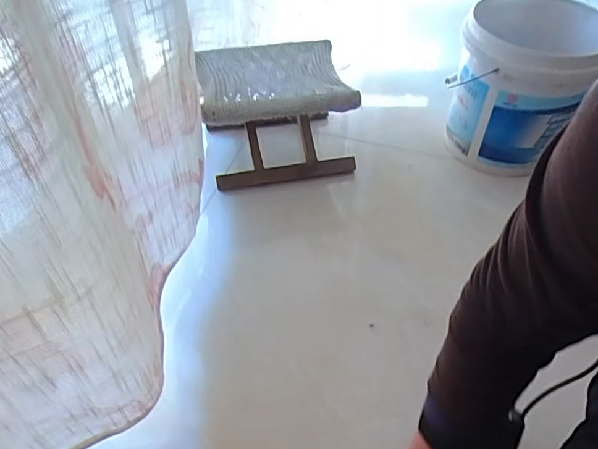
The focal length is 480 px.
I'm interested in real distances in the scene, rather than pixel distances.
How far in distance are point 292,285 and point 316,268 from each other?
58 mm

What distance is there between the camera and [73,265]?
0.367 m

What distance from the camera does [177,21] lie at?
53.5cm

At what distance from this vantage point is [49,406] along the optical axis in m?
0.453

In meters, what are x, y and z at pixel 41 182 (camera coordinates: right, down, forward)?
(-0.167, -0.027, 0.318)

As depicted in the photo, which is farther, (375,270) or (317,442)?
(375,270)

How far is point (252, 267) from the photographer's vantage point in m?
0.821

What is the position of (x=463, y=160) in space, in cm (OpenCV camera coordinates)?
(33.5, -12.9, 96.8)

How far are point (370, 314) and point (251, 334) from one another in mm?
187

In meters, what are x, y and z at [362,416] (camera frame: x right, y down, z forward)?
(0.087, 0.259, 0.621)

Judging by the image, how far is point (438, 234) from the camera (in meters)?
0.824

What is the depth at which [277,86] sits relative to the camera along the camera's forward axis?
85.3cm

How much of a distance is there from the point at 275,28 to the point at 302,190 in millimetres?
317

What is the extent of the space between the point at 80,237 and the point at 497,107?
0.768 metres

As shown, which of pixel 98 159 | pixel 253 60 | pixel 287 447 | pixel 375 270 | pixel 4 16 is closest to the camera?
pixel 4 16

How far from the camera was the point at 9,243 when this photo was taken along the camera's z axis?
31.7 centimetres

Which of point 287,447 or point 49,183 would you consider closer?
point 49,183

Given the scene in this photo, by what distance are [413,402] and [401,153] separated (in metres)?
0.551

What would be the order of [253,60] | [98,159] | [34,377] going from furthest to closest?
[253,60] > [98,159] > [34,377]

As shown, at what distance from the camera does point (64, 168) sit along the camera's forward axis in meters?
0.339

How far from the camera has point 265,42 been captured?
970mm

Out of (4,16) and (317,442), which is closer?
(4,16)

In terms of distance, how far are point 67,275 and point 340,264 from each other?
523 millimetres
